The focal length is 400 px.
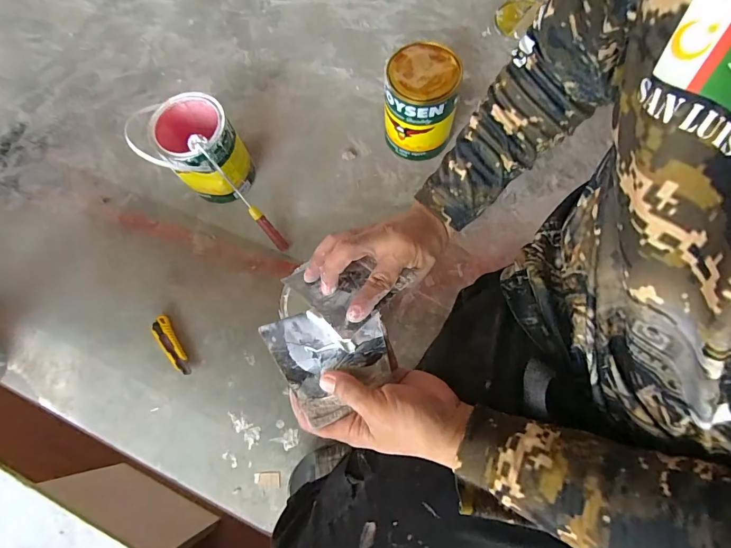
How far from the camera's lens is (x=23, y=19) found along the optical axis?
118.1 cm

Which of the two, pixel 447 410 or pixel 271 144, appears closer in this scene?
pixel 447 410

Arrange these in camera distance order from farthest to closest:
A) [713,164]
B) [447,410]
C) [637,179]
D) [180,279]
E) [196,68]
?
[196,68], [180,279], [447,410], [637,179], [713,164]

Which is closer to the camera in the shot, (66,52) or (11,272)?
(11,272)

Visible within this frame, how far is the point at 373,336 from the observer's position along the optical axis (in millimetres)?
379

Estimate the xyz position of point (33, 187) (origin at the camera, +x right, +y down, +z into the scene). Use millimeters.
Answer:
(-850, -221, 1026)

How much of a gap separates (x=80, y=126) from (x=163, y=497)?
3.268 feet

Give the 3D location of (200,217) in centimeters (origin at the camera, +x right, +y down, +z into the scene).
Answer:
(-39.7, -13.7, 96.4)

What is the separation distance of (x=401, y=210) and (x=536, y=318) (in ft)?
2.004

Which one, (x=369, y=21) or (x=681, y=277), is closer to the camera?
(x=681, y=277)

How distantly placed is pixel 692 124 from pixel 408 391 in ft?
0.834

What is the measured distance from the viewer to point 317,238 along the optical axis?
37.66 inches

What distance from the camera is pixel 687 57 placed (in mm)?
189

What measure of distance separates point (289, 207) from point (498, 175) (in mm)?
626

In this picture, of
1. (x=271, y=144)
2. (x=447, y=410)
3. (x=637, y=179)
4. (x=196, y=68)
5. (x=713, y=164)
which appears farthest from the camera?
(x=196, y=68)

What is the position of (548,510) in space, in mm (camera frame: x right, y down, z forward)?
(134, 173, 293)

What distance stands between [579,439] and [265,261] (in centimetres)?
75.9

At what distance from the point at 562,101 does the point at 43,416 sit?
83.9 cm

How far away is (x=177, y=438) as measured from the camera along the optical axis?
2.686 ft

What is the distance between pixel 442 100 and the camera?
81.7 cm

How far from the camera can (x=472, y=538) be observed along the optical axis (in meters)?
0.334

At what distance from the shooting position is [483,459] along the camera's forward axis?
1.031 ft

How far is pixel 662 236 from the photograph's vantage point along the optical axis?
243 mm
